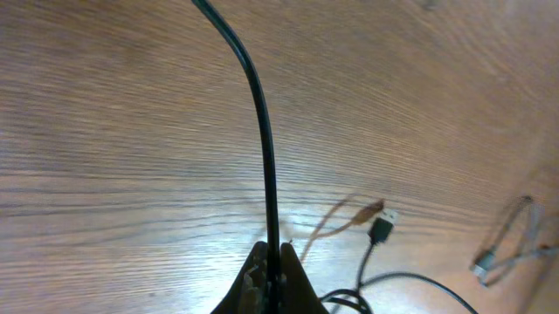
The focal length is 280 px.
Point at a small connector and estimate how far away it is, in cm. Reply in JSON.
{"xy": [383, 223], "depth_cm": 24.9}
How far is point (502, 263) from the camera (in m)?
0.483
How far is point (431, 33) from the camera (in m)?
0.206
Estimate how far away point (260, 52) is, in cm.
14.5
